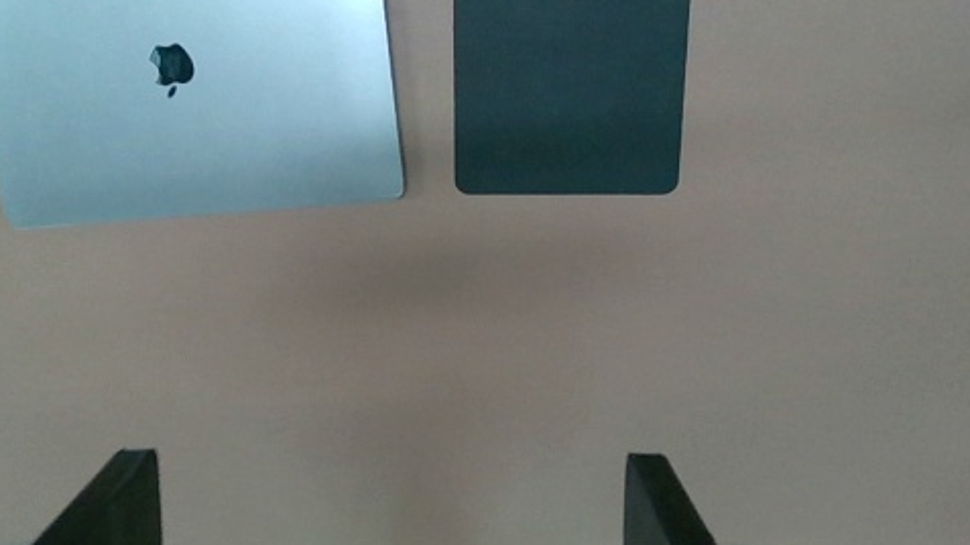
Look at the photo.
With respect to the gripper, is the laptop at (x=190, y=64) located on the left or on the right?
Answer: left
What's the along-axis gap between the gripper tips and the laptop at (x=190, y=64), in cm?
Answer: 40.0
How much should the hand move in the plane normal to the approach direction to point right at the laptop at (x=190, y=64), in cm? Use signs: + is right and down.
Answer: -16.9, -10.5
